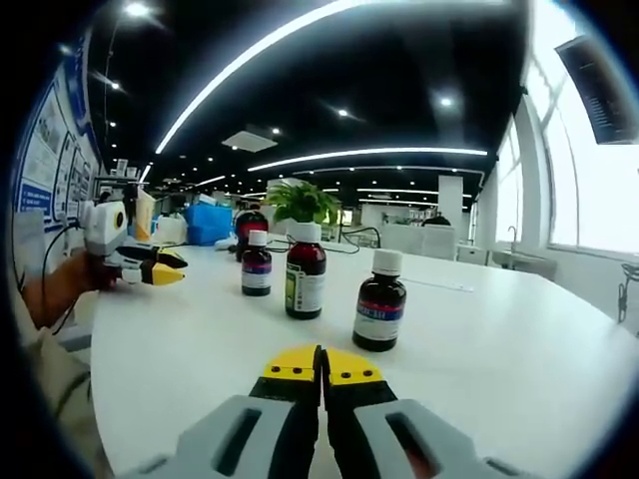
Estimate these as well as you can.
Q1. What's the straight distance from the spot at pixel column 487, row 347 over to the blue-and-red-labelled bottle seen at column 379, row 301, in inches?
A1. 6.1 inches or so.

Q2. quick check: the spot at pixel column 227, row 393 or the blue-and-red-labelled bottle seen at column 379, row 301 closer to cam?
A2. The spot at pixel column 227, row 393 is closer to the camera.

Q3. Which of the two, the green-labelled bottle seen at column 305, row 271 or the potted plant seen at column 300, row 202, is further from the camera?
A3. I'd go with the potted plant.

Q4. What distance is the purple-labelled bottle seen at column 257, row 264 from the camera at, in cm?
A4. The depth is 30.2 centimeters.

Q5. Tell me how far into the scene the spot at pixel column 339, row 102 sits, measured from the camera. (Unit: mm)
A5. The spot at pixel column 339, row 102 sits about 2759 millimeters away.

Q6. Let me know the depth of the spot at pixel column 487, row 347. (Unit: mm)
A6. The depth is 173 millimeters.

